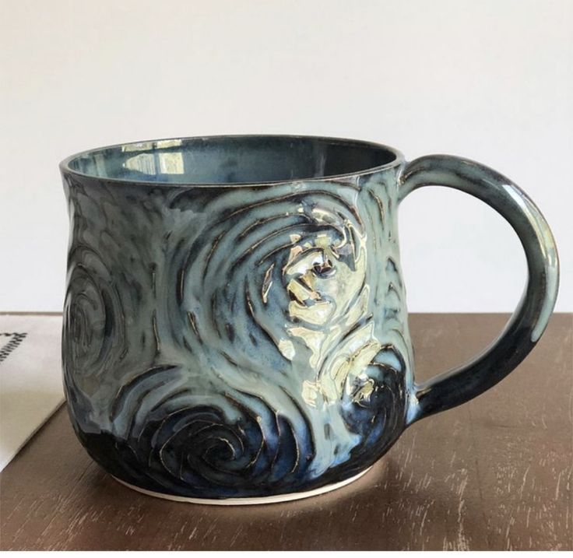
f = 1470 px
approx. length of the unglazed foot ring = 7 centimeters
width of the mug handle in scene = 5 centimeters
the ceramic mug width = 13 centimeters
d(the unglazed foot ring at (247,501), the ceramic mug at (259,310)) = 6 centimeters
